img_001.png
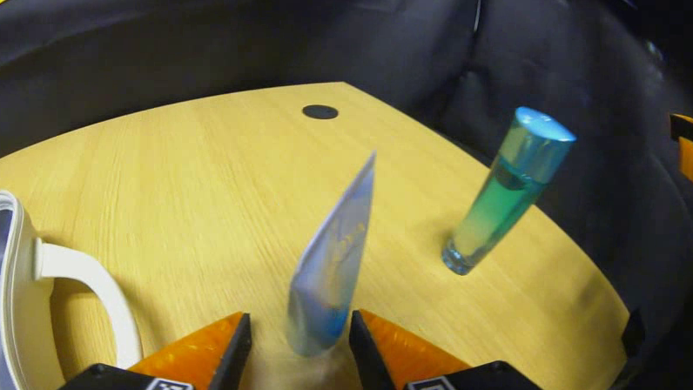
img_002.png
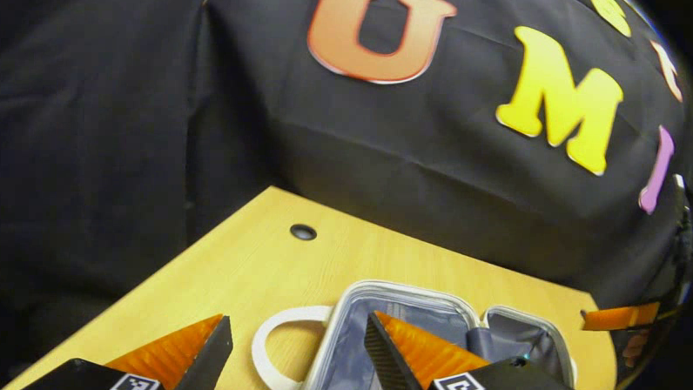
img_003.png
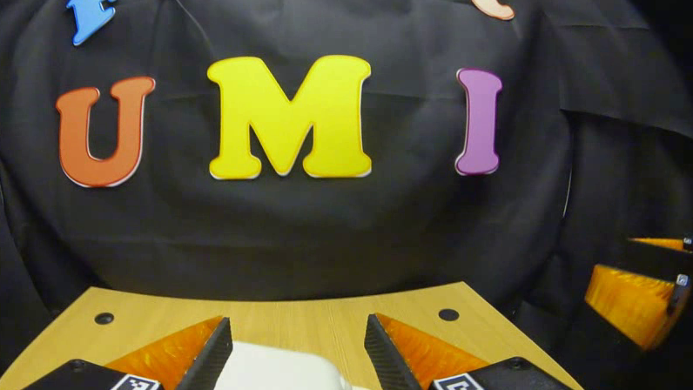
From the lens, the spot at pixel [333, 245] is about 57.3cm away.
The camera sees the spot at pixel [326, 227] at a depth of 56.2cm.
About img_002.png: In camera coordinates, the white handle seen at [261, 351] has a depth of 20.8cm.
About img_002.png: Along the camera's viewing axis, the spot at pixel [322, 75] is 50.4cm out.
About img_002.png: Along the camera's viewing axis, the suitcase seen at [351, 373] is 21.4cm out.
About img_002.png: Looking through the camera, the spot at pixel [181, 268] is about 29.0cm away.
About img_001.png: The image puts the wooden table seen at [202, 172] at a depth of 24.3cm.
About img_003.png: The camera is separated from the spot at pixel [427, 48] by 55.2cm.
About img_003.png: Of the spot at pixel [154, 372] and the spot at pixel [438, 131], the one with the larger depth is the spot at pixel [438, 131].
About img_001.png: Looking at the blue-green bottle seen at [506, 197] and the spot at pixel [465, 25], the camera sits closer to the blue-green bottle seen at [506, 197].
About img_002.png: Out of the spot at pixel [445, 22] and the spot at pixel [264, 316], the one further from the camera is the spot at pixel [445, 22].
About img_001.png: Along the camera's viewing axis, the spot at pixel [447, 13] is 44.5cm out.
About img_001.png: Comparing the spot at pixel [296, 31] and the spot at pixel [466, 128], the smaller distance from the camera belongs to the spot at pixel [296, 31].
